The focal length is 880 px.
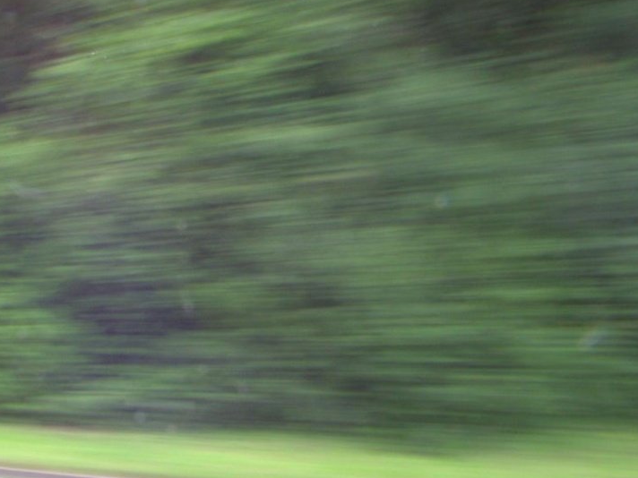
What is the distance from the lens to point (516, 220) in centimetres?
1077

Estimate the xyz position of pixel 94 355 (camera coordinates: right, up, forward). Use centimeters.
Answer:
(-313, -156, 1206)

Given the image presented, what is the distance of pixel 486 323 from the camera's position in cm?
1046

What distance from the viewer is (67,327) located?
11.8 m

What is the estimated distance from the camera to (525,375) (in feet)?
33.3

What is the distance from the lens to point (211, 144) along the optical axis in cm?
1183

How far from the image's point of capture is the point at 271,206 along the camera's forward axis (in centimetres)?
1207

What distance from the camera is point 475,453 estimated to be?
31.2 ft

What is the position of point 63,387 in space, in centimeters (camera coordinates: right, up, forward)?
(-353, -196, 1176)

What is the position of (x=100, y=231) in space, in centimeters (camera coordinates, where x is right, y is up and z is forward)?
(-296, 13, 1182)

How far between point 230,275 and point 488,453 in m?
4.85

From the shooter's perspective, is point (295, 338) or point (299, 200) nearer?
point (295, 338)

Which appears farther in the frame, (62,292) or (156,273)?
(62,292)

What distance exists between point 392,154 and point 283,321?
2.38 m

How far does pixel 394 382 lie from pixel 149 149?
190 inches

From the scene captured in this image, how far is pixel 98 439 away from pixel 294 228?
11.6ft

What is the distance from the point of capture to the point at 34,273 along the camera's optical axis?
12.6 meters

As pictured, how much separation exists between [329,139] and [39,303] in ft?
15.2

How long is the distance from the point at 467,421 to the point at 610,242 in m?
2.43

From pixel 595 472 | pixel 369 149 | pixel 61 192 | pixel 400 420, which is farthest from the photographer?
pixel 61 192

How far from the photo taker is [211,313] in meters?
11.3

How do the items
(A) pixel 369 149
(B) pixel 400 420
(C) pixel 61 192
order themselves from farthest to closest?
(C) pixel 61 192 → (A) pixel 369 149 → (B) pixel 400 420

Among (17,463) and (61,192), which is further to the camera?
(61,192)
